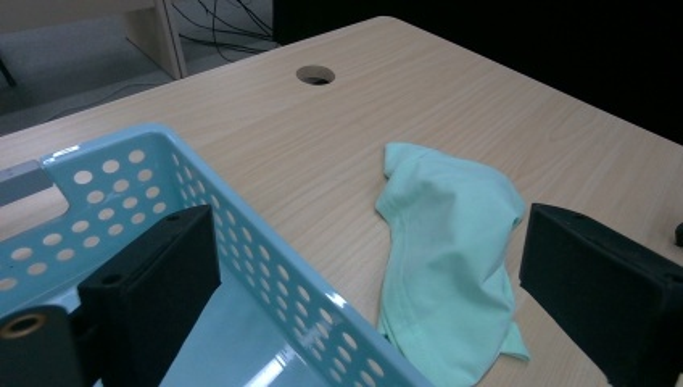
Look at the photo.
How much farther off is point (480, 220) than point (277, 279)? Approx. 3.3 cm
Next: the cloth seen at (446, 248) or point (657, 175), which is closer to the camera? The cloth seen at (446, 248)
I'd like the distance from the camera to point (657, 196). Approx. 35.2 cm
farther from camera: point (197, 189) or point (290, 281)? Point (197, 189)
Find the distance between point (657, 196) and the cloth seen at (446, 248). Approx. 29.4 cm
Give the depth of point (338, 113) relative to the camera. Approx. 38.8 cm
